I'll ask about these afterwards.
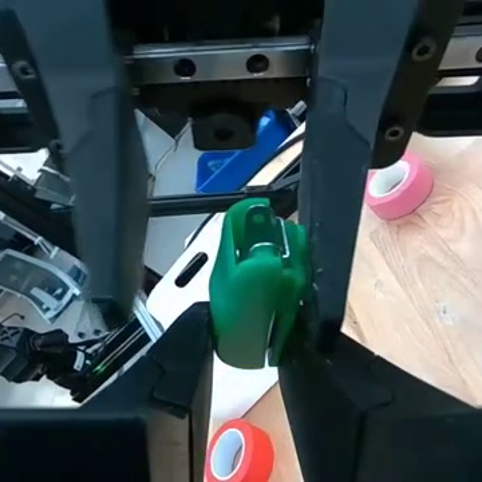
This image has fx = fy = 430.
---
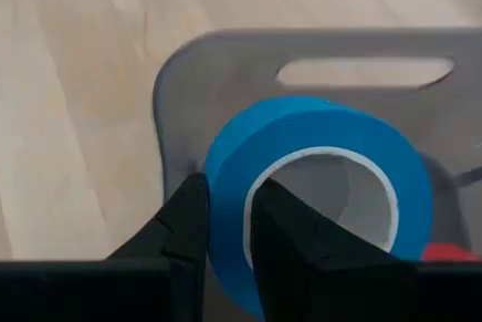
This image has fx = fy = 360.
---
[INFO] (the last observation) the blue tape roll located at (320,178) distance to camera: 11.0 cm.
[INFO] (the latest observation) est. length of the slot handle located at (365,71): 9.2 cm.
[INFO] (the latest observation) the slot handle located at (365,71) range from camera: 19.6 cm.
